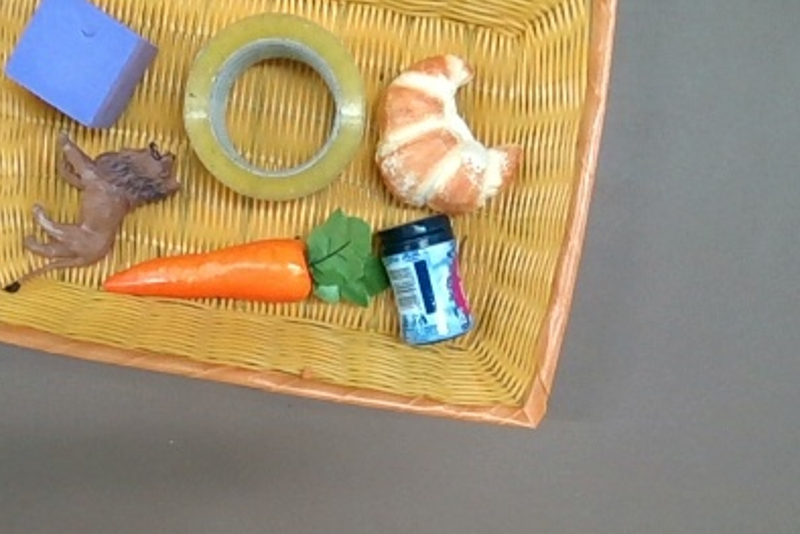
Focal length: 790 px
Prompt: If the image were mirrored left to right before planning, on which side, left or right, would the yellow tape roll located at (269, 35) appear?
Response: right

Prompt: Suppose the photo fades out column by column, beginning on the left. Is the yellow tape roll located at (269, 35) gone before the middle of the picture?
Response: yes

